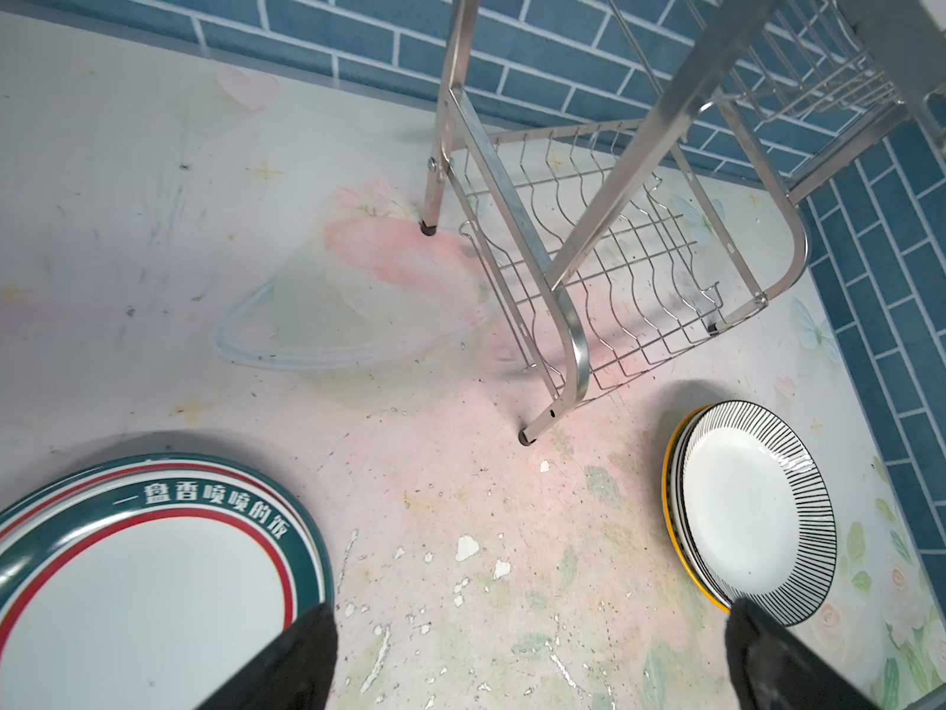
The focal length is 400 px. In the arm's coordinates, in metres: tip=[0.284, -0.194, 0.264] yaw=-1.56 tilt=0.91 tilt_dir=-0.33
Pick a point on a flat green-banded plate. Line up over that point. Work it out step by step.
Flat green-banded plate: at (130, 583)
Where the gripper would land: (405, 565)
Error right in the picture: about -0.165 m
Error up in the picture: about -0.006 m
Picture right, in the arm's axes = (cos(yaw), sin(yaw)) = (cos(-1.56), sin(-1.56)) = (0.011, -1.000)
Picture up, in the arm's axes = (-sin(yaw), cos(yaw)) = (1.000, 0.011)
Move = error right * picture right + error up * picture up = -0.165 * (0.011, -1.000) + (-0.006) * (1.000, 0.011) = (-0.008, 0.165) m
Target = tip + move = (0.284, -0.194) + (-0.008, 0.165) = (0.276, -0.029) m
Distance to move = sqrt((-0.008)^2 + 0.165^2) = 0.165 m
Lined up to begin with (within 0.02 m)? 0.165 >= 0.02, so no
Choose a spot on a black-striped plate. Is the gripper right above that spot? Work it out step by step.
Black-striped plate: at (758, 503)
Where the gripper would land: (405, 565)
Error right in the picture: about 0.362 m
Error up in the picture: about 0.050 m
Picture right, in the arm's axes = (cos(yaw), sin(yaw)) = (cos(-1.56), sin(-1.56)) = (0.011, -1.000)
Picture up, in the arm's axes = (-sin(yaw), cos(yaw)) = (1.000, 0.011)
Move = error right * picture right + error up * picture up = 0.362 * (0.011, -1.000) + 0.050 * (1.000, 0.011) = (0.054, -0.361) m
Target = tip + move = (0.284, -0.194) + (0.054, -0.361) = (0.338, -0.555) m
Distance to move = sqrt(0.054^2 + (-0.361)^2) = 0.365 m
Lined up (within 0.02 m)? 0.365 >= 0.02, so no
